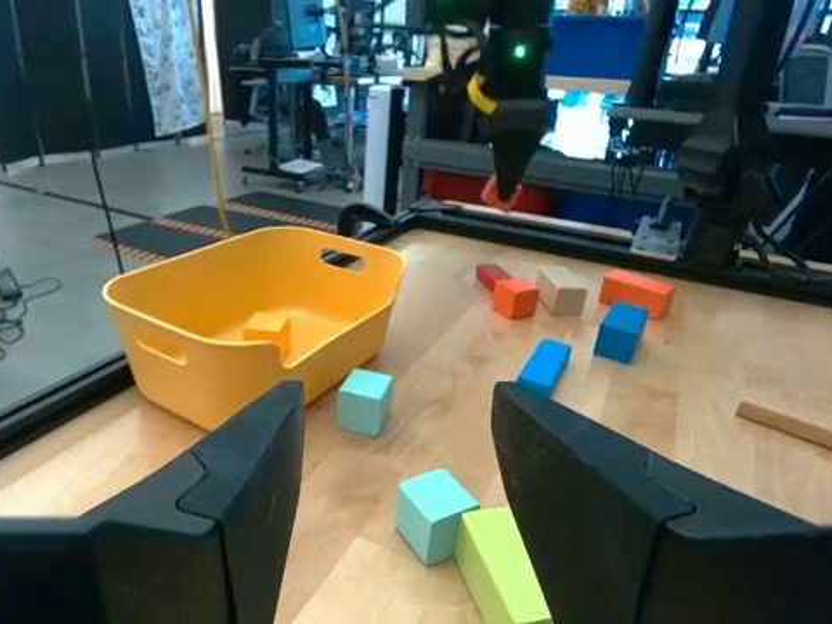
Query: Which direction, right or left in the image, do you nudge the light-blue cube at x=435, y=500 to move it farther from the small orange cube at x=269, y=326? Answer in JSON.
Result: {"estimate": "right"}
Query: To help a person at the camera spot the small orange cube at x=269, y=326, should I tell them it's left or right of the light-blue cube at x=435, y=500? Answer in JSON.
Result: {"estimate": "left"}
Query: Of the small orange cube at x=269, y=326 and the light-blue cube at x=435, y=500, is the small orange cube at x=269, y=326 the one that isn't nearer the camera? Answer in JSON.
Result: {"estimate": "yes"}
